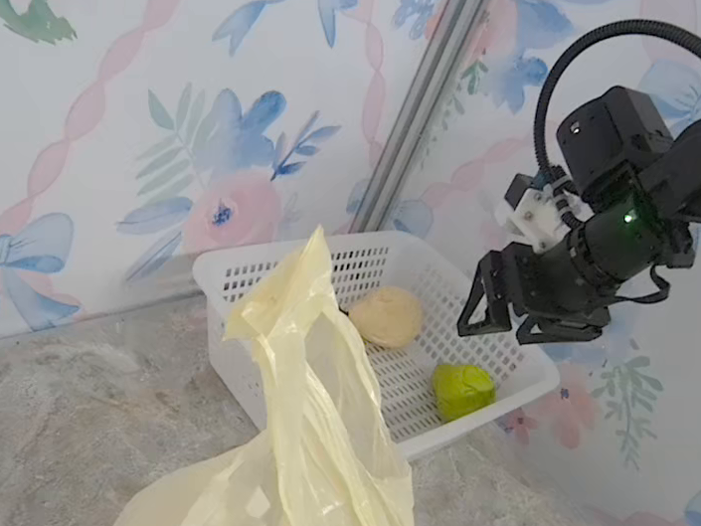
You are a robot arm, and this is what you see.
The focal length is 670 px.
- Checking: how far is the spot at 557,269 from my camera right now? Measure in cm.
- Depth: 57.6 centimeters.
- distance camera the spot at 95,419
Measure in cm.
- Somewhere near 56.3 centimeters.
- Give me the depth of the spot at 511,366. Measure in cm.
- Looks like 77.9 centimeters.
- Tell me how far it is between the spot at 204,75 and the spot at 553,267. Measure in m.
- It comes to 0.354 meters.
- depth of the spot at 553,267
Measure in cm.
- Its depth is about 58.1 centimeters.
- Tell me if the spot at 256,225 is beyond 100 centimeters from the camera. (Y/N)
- N
